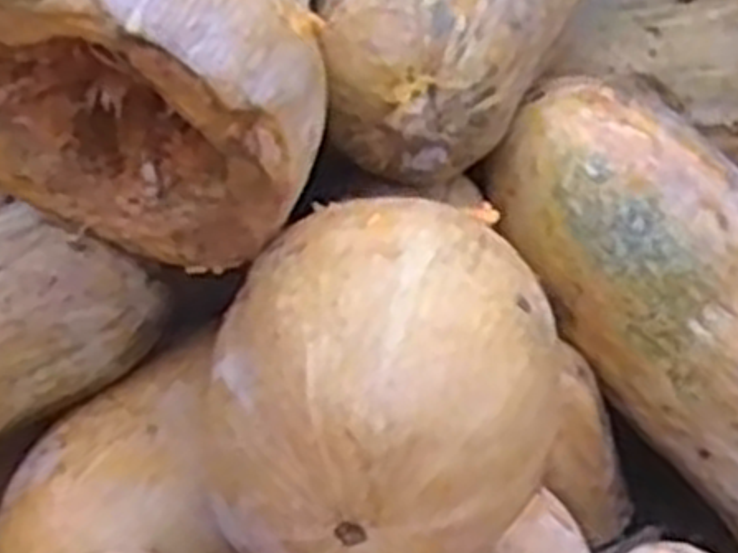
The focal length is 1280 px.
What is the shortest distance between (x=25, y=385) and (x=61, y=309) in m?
0.037

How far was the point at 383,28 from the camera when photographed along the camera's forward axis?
559mm

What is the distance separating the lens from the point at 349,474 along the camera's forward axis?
42.4 cm

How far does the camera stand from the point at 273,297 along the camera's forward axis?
0.465 metres

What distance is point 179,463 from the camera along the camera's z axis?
54.7 cm

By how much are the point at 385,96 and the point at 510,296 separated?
133 mm

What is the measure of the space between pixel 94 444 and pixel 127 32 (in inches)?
8.11

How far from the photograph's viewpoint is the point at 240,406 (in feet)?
1.494

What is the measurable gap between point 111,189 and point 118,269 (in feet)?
0.123

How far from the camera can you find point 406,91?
0.554 metres

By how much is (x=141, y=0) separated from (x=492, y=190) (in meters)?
0.259

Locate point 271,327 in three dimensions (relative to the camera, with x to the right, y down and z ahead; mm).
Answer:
(-35, 18, 456)

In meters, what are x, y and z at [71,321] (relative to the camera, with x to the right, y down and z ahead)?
(-0.129, 0.019, 0.556)

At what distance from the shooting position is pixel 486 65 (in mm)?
556

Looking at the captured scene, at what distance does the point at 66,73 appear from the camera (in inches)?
20.22

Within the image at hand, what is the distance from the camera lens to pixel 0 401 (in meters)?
0.556

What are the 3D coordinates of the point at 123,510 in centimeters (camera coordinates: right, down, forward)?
(-10.3, 9.8, 53.8)
